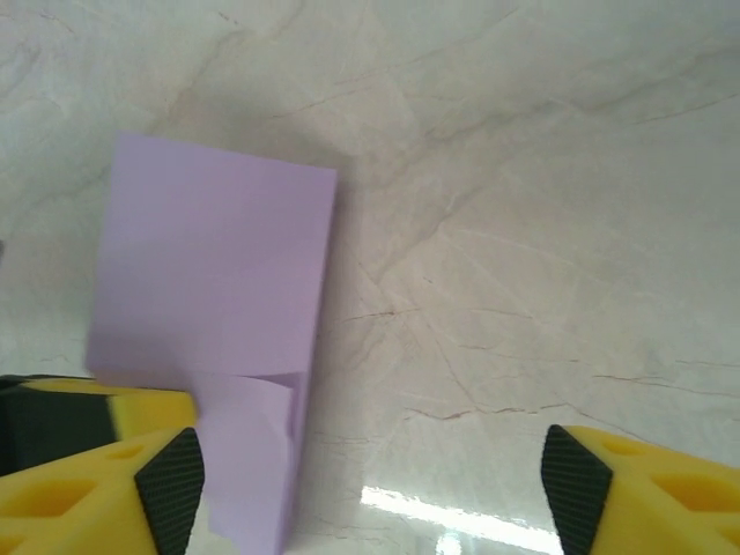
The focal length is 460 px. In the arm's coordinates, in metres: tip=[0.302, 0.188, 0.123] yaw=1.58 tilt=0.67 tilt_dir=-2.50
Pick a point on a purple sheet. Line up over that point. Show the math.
Purple sheet: pixel (216, 234)
Spot straight below the gripper: (482, 374)
Offset right in the image ≈ -0.115 m
Offset up in the image ≈ 0.064 m
Image right, in the arm's axes = (cos(yaw), sin(yaw)) = (cos(1.58), sin(1.58)) = (-0.009, 1.000)
Image up, in the arm's axes = (-sin(yaw), cos(yaw)) = (-1.000, -0.009)
Move = offset right × image right + offset up × image up = -0.115 × (-0.009, 1.000) + 0.064 × (-1.000, -0.009) = (-0.063, -0.116) m
Target = tip + move = (0.302, 0.188) + (-0.063, -0.116) = (0.239, 0.072) m
Distance to move = √((-0.063)² + (-0.116)²) = 0.132 m
Lined up to begin with (within 0.02 m)? 0.132 ≥ 0.02, so no
